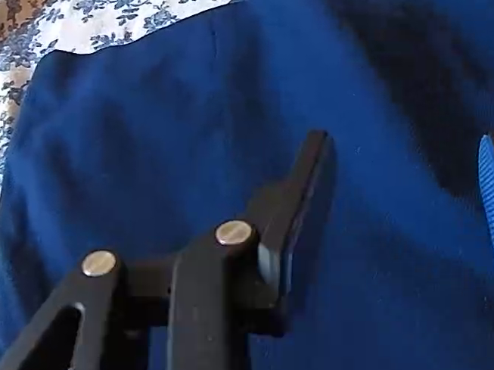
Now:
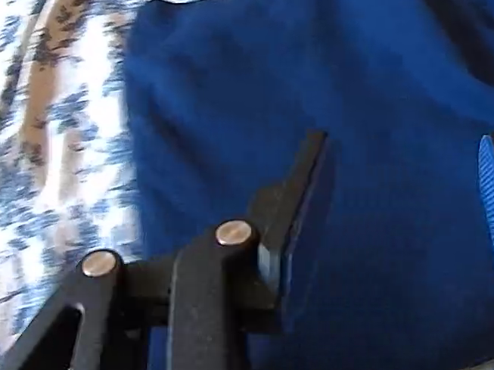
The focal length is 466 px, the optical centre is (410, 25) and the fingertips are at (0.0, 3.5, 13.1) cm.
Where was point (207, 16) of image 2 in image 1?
[111, 73]
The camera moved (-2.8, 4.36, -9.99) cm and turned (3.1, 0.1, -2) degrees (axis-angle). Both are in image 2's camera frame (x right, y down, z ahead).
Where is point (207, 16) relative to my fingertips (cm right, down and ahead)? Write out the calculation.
Match in image 1: (111, 73)
Lens distortion: too large to triangulate
Estimated depth ≈ 30.8 cm
Right of the camera ≈ -14.4 cm
Down from the camera ≈ -0.6 cm
From the fingertips = (right, down, depth) - fingertips = (-14.4, -0.6, 30.8) - (0.0, 3.5, 13.1) = (-14.4, -4.1, 17.7) cm
Between the fingers? no
